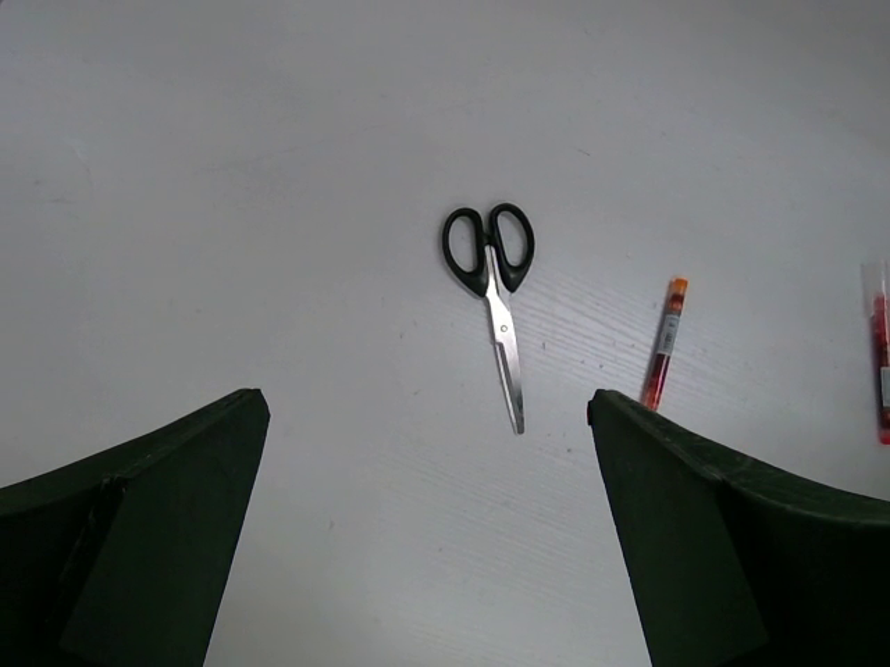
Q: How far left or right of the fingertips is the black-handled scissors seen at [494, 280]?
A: right 3.7 cm
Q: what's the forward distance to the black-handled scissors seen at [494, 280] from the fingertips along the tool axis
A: around 18.4 cm
